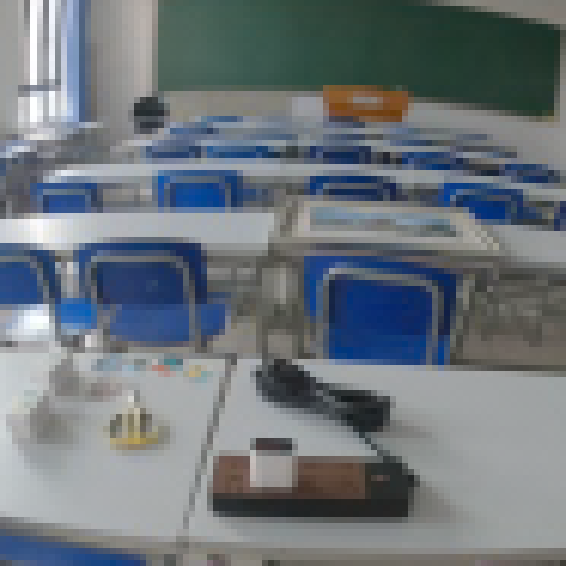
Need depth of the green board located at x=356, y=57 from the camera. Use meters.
Around 6.53 metres.
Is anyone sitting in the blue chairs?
No, they are empty.
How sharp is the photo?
The whole photo is blurry and low in resolution, with little fine detail.
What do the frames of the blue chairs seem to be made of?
Metal tubing
